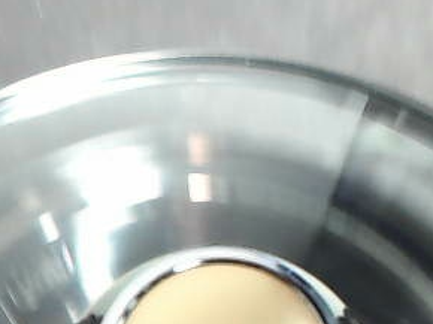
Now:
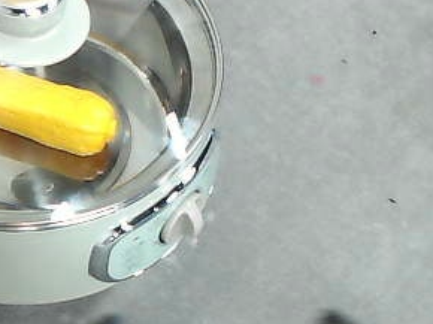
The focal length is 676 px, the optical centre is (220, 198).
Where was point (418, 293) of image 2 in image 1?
out of view
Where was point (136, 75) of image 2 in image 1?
out of view
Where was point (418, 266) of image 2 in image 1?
out of view
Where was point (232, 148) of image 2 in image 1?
out of view
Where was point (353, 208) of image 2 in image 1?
out of view
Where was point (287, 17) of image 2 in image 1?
out of view
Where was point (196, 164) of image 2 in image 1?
out of view
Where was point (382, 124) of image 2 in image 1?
out of view
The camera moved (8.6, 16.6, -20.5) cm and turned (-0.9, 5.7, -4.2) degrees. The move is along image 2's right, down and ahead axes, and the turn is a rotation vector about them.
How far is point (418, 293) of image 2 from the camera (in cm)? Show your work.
Same point in image 1: out of view, so can't triangulate
Depth ≈ 53.2 cm
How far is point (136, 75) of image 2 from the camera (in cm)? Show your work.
Same point in image 1: out of view, so can't triangulate
Depth ≈ 50.9 cm
